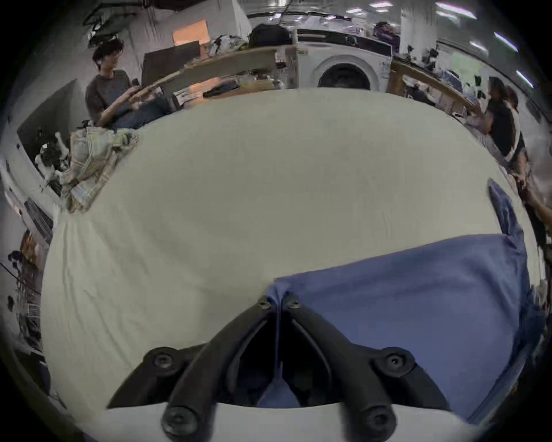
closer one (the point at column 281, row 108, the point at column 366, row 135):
The point at column 366, row 135.
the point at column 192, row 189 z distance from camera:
7 inches.
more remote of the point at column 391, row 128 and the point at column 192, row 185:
The point at column 391, row 128.
